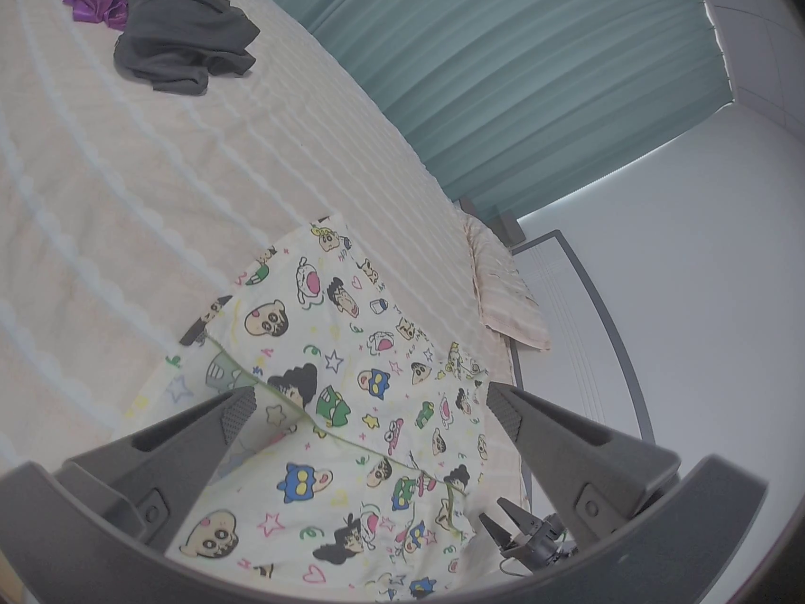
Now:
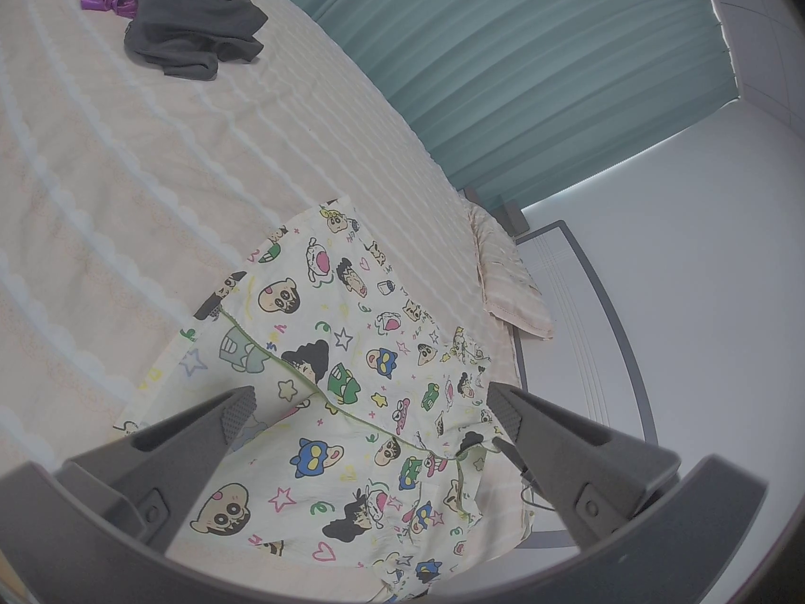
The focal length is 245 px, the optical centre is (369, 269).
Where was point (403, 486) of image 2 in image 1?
[396, 507]
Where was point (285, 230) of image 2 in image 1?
[273, 250]
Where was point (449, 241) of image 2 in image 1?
[444, 255]
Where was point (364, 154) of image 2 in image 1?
[357, 168]
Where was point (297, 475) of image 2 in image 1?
[286, 500]
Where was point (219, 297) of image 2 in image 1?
[204, 321]
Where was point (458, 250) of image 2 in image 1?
[454, 263]
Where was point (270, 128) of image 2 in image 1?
[260, 144]
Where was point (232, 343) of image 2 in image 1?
[218, 369]
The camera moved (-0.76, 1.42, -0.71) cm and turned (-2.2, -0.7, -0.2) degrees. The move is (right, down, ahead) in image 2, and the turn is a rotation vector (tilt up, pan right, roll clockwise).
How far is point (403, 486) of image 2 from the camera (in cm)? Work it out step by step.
Same point in image 1: (396, 507)
Lens distortion: too large to triangulate
Estimated depth: about 25.5 cm
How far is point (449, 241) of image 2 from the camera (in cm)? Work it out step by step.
Same point in image 1: (444, 255)
Lens distortion: small
With the camera's turn undone = (444, 255) rotated by (2.2, 0.7, 0.2) degrees = (448, 246)
Shift in y = 246 - 241 = 5 px, too small to triangulate
Estimated depth: about 77.2 cm
